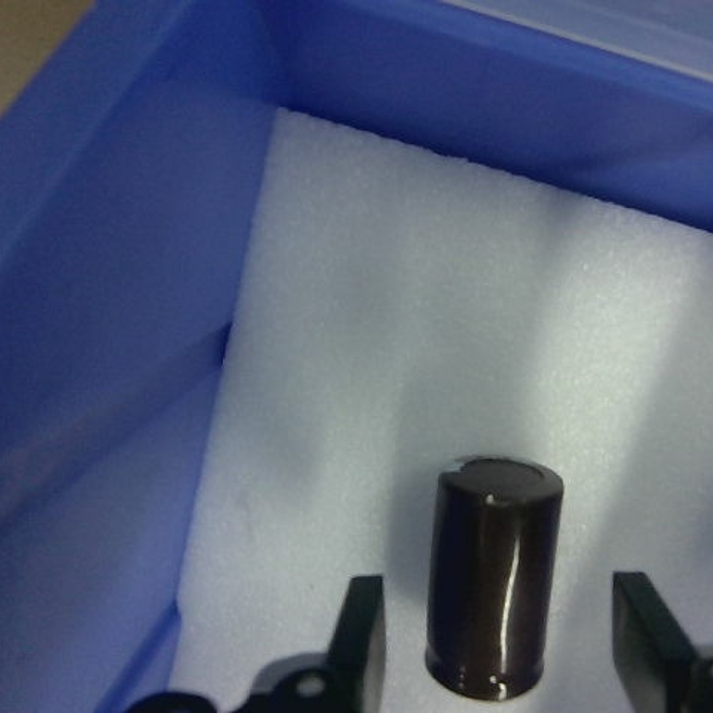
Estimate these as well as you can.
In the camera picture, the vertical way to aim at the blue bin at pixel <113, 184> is up.
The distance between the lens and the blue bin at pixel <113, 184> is four inches.
